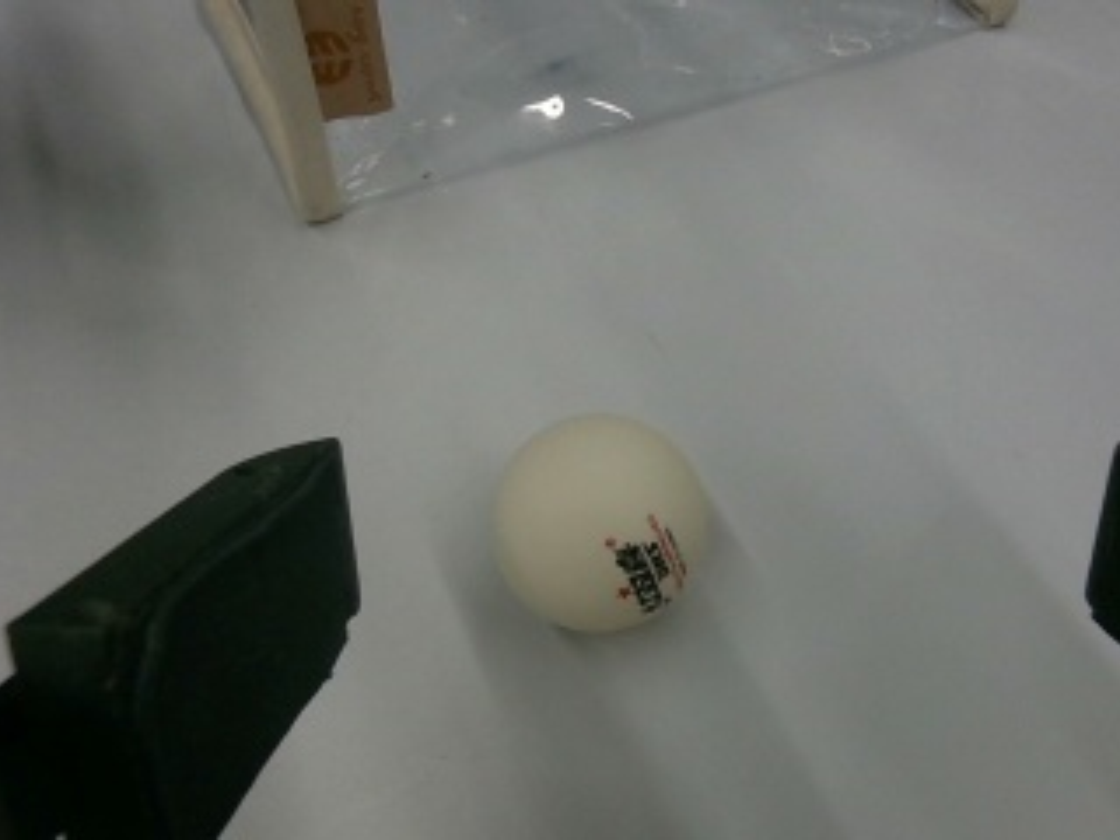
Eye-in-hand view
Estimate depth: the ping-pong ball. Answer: 5.0in
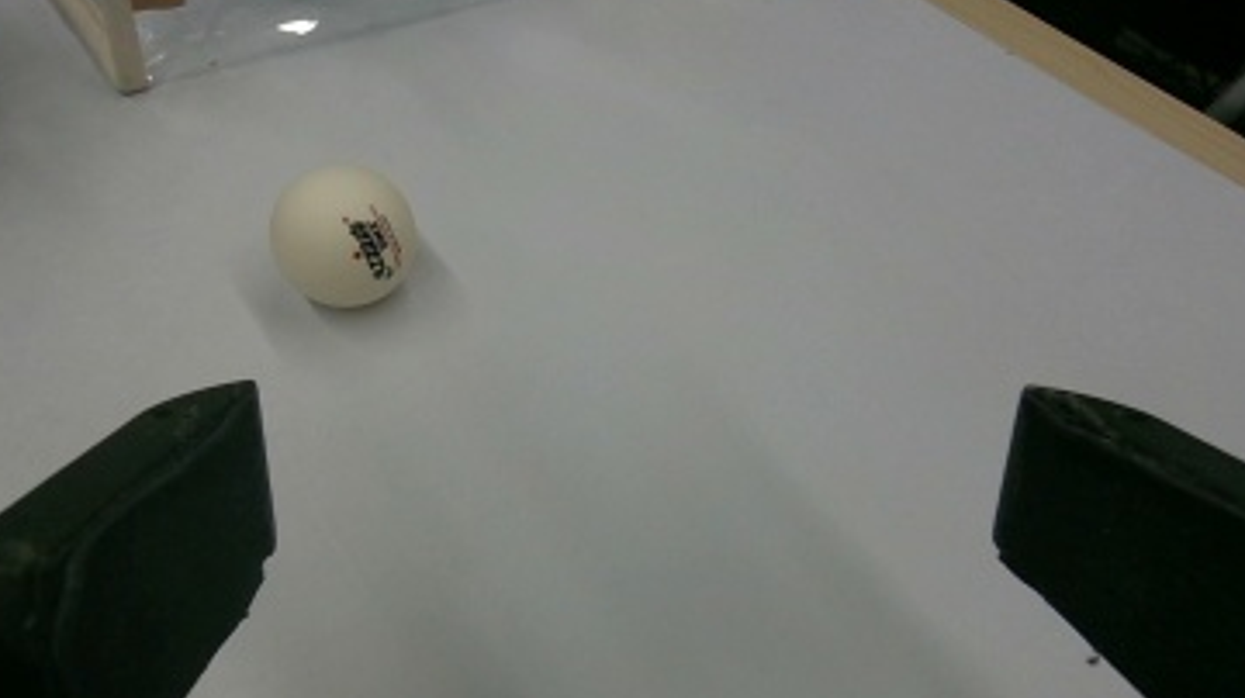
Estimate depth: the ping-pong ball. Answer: 7.6in
